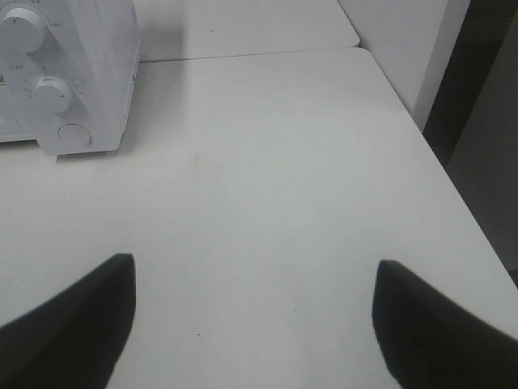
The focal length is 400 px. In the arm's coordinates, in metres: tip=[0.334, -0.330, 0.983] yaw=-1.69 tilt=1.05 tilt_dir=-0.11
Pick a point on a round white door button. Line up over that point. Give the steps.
Round white door button: pixel (73, 134)
Spot straight below the gripper: below the image
Offset right in the image ≈ -0.221 m
Offset up in the image ≈ 0.307 m
Image right, in the arm's axes = (cos(yaw), sin(yaw)) = (cos(-1.69), sin(-1.69)) = (-0.119, -0.993)
Image up, in the arm's axes = (-sin(yaw), cos(yaw)) = (0.993, -0.119)
Move = offset right × image right + offset up × image up = -0.221 × (-0.119, -0.993) + 0.307 × (0.993, -0.119) = (0.331, 0.183) m
Goal = tip + move = (0.334, -0.330) + (0.331, 0.183) = (0.665, -0.147) m
Distance to move = √(0.331² + 0.183²) = 0.378 m
Lined up before the move (within 0.02 m)? 0.378 ≥ 0.02, so no
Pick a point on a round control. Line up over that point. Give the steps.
Round control: pixel (22, 27)
Spot straight below the gripper: below the image
Offset right in the image ≈ -0.217 m
Offset up in the image ≈ 0.301 m
Image right, in the arm's axes = (cos(yaw), sin(yaw)) = (cos(-1.69), sin(-1.69)) = (-0.119, -0.993)
Image up, in the arm's axes = (-sin(yaw), cos(yaw)) = (0.993, -0.119)
Move = offset right × image right + offset up × image up = -0.217 × (-0.119, -0.993) + 0.301 × (0.993, -0.119) = (0.325, 0.180) m
Goal = tip + move = (0.334, -0.330) + (0.325, 0.180) = (0.659, -0.150) m
Distance to move = √(0.325² + 0.180²) = 0.372 m
Lined up before the move (within 0.02 m)? 0.372 ≥ 0.02, so no
